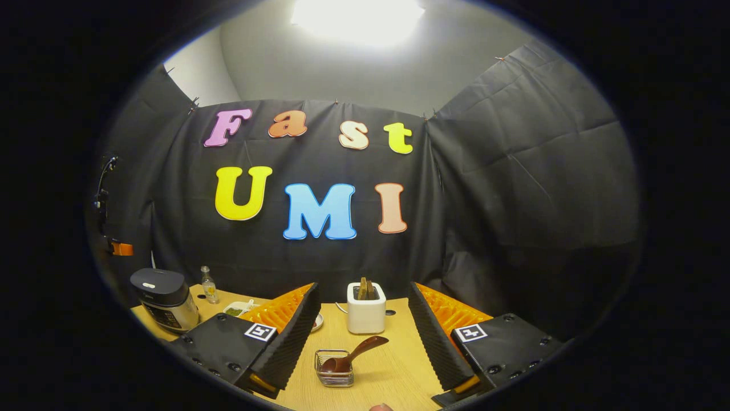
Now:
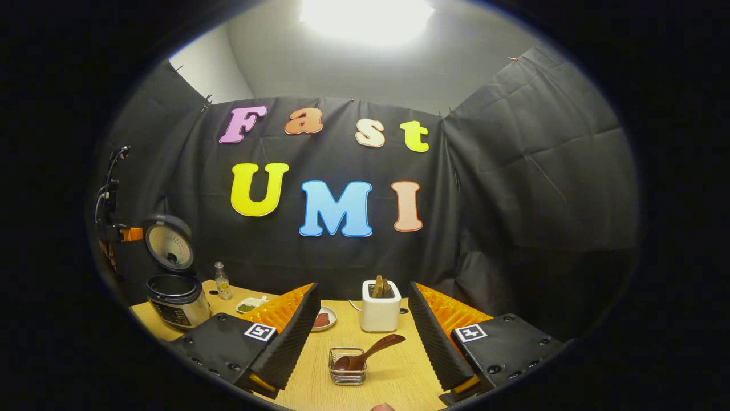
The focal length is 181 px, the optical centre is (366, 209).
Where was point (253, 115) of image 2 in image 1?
[238, 118]
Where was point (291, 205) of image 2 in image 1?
[274, 209]
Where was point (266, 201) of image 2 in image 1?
[250, 205]
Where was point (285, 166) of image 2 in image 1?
[268, 170]
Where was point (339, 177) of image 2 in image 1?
[322, 180]
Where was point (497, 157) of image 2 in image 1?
[480, 157]
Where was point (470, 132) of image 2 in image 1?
[454, 133]
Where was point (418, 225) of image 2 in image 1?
[403, 226]
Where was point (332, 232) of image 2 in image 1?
[316, 234]
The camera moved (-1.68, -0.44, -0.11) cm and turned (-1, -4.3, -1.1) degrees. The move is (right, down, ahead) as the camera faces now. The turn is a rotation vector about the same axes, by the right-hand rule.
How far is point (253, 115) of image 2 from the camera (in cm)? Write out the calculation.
Same point in image 1: (238, 118)
Lens distortion: too large to triangulate
Depth ≈ 88.1 cm
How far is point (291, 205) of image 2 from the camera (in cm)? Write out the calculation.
Same point in image 1: (274, 209)
Lens distortion: too large to triangulate
Depth ≈ 86.0 cm
